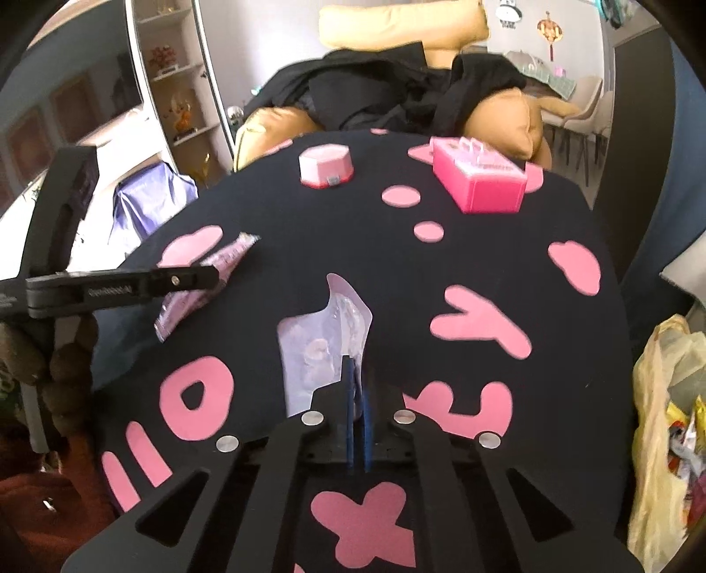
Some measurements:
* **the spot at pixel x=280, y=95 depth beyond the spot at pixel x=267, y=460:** 47cm
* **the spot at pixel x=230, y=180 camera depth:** 37cm
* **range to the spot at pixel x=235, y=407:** 14cm
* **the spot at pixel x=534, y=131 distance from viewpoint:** 34cm
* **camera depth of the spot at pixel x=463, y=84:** 38cm
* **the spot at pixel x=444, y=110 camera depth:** 46cm
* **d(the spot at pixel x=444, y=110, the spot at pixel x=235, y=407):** 62cm
